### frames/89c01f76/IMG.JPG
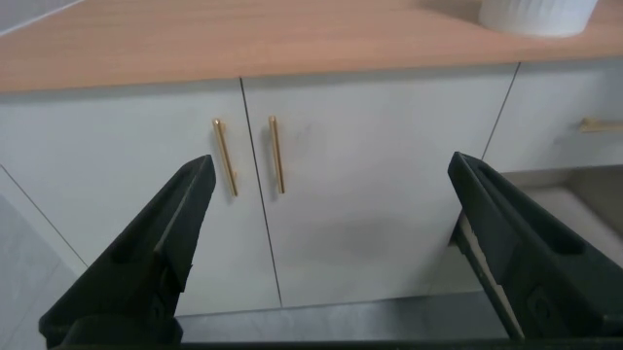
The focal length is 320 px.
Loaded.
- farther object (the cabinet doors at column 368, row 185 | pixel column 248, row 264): pixel column 248, row 264
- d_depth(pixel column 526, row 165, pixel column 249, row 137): 4.0 in
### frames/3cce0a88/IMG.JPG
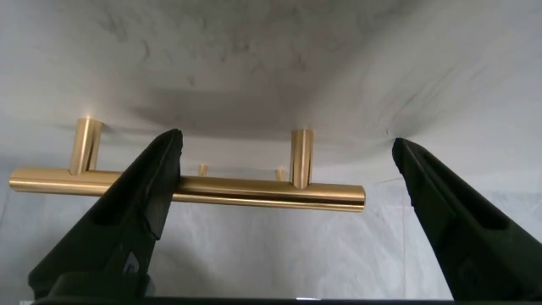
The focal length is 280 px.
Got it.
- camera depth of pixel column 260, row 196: 4.8 in
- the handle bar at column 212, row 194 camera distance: 4.8 in
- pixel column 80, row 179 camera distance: 4.8 in
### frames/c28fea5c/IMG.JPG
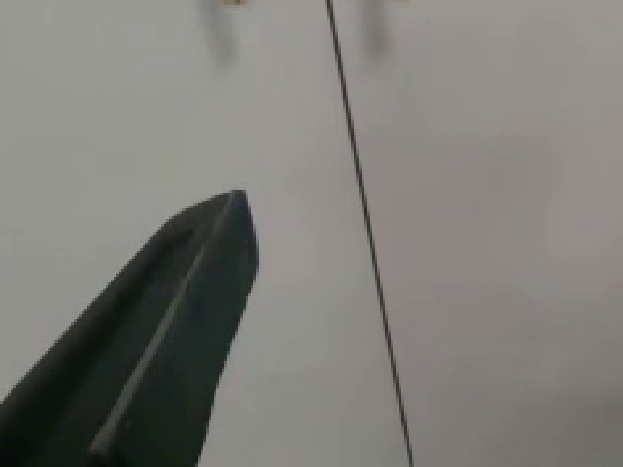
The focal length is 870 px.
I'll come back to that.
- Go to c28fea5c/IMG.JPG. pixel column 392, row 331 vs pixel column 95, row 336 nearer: pixel column 95, row 336
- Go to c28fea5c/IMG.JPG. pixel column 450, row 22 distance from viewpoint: 17.8 in
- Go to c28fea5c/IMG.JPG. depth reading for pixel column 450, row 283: 22.4 in
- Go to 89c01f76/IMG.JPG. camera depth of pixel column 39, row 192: 20.6 in
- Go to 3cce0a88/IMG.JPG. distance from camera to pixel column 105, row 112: 4.9 in
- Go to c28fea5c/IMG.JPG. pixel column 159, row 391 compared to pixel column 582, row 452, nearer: pixel column 159, row 391
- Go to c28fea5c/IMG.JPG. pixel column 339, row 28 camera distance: 18.1 in
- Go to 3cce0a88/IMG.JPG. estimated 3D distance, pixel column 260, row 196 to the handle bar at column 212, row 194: 0.8 in
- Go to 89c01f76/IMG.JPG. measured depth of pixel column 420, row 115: 19.4 in
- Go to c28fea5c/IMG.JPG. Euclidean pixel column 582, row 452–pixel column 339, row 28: 16.3 in
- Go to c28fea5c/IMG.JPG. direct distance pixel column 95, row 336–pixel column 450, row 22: 14.9 in
